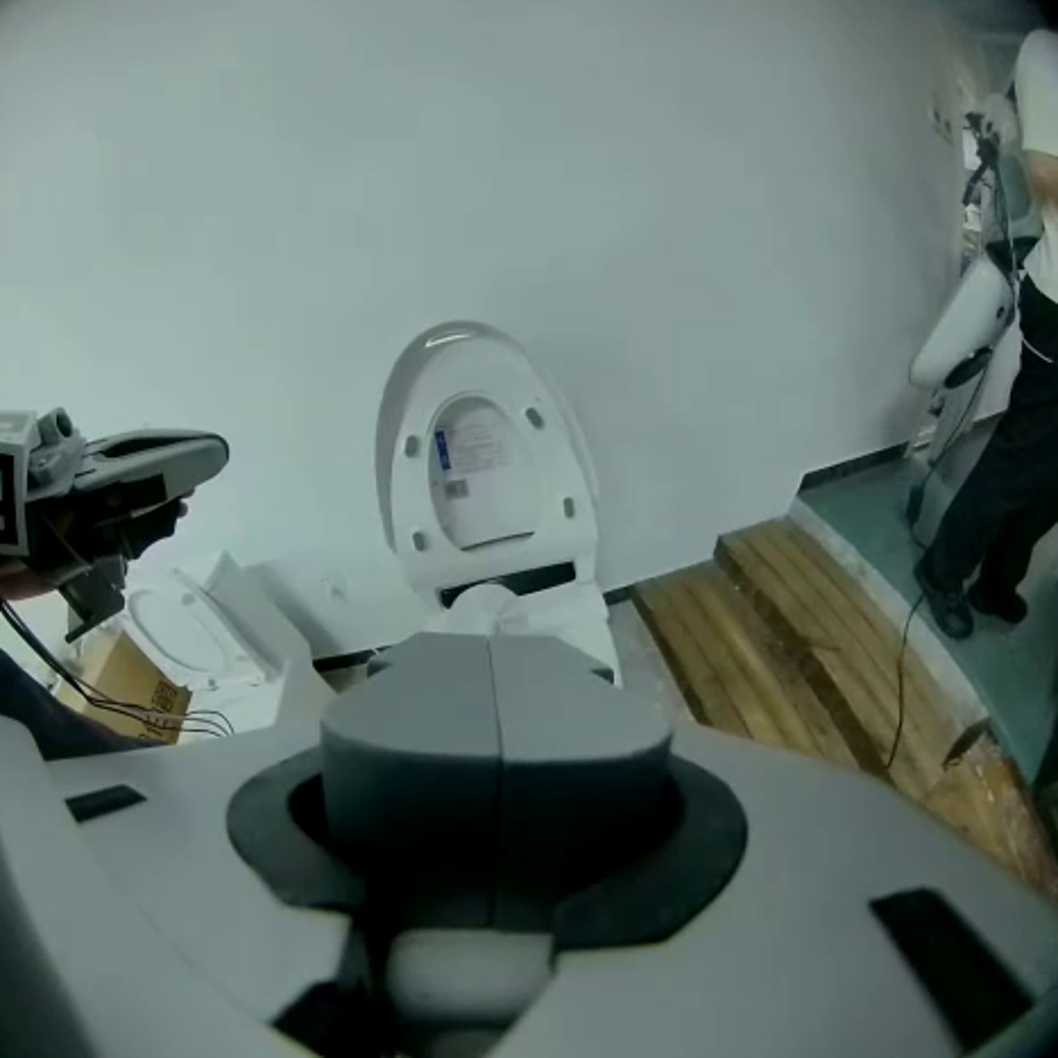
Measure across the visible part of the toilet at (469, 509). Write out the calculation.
Real span ~ 42.0 cm
Endpoints: (384, 520), (597, 494)
Apparent span = sqrt((597 - 384)**2 + (520 - 494)**2) = 215 px
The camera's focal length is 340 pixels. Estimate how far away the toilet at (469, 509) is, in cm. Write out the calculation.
Depth = focal length * real span / apparent span = 340 * 42.0 / 215 = 66.4 cm
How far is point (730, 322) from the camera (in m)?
0.65
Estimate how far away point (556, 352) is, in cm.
66.7
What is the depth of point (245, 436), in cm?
66.6
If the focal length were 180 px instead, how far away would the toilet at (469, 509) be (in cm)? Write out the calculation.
Depth = focal length * real span / apparent span = 180 * 42.0 / 215 = 35.2 cm
